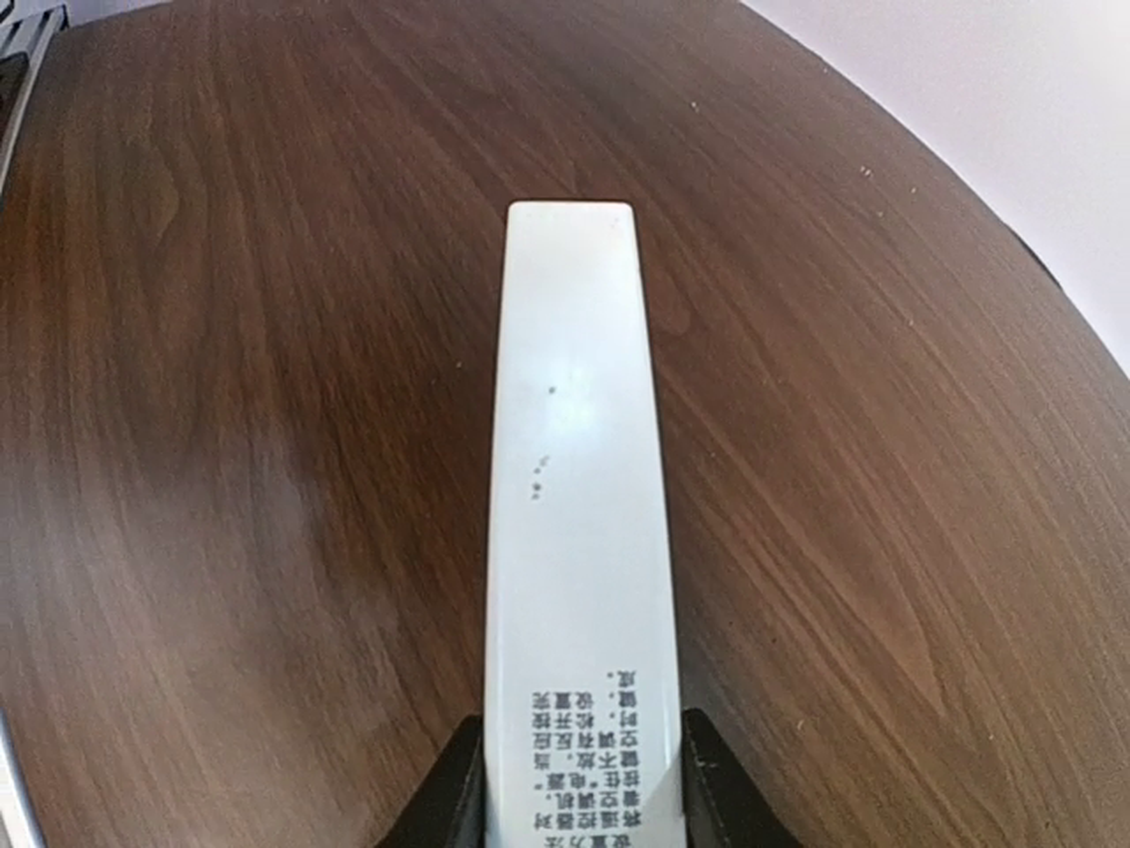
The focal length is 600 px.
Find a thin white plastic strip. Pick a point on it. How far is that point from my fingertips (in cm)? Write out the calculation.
Where the fingertips would meet: at (583, 741), depth ≈ 9.2 cm
Thin white plastic strip: at (583, 670), depth ≈ 8.0 cm
Forward = object depth - fingertip depth = 8.0 - 9.2 = -1.2 cm
Right of the fingertips ≈ 0.0 cm
Down from the fingertips ≈ -1.9 cm
Straight-line distance = √(forward² + right² + down²) = √((-1.2)² + 0.0² + (-1.9)²) = 2.2 cm
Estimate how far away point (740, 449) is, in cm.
21.1
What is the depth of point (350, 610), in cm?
14.9
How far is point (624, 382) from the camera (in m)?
0.107
